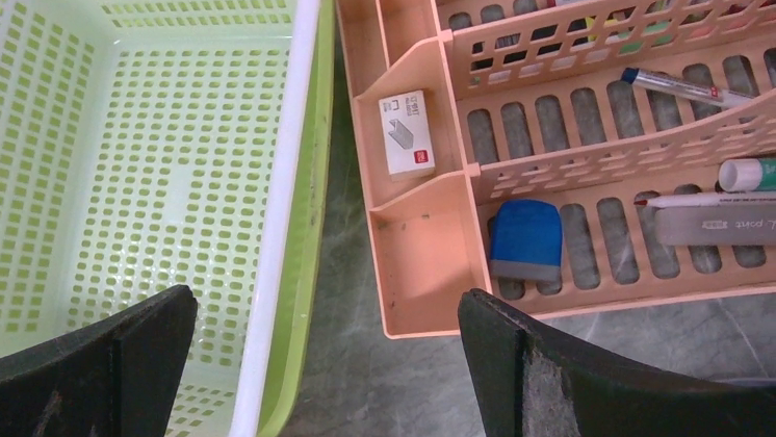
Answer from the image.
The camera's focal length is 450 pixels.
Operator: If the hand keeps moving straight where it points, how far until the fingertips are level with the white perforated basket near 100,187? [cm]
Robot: 20.1 cm.
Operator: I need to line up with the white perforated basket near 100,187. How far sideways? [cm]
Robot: 20.3 cm to the left.
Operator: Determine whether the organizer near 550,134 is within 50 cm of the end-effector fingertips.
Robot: Yes.
